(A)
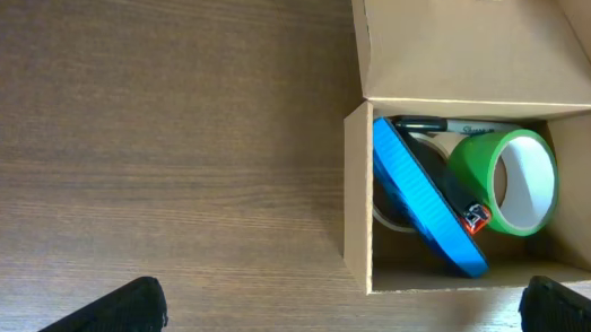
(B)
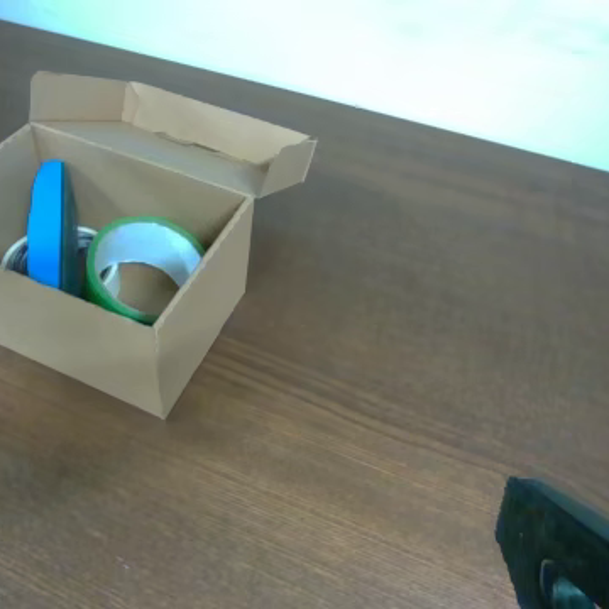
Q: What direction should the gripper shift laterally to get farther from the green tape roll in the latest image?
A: Right
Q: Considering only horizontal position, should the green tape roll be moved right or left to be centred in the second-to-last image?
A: Left
